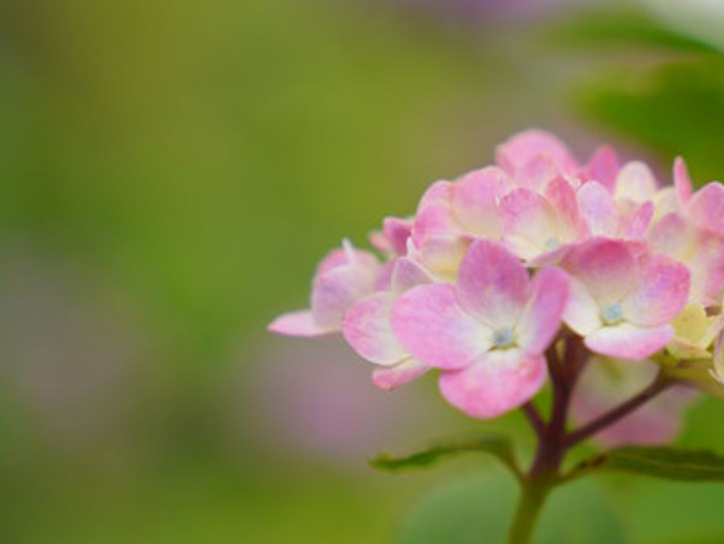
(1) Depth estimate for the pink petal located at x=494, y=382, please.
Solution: 0.378 m
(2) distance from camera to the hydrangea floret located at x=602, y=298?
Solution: 0.390 m
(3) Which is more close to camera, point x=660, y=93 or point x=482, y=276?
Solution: Point x=482, y=276
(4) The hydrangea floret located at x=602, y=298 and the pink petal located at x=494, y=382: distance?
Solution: 0.027 m
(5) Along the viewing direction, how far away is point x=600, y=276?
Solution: 0.388 m
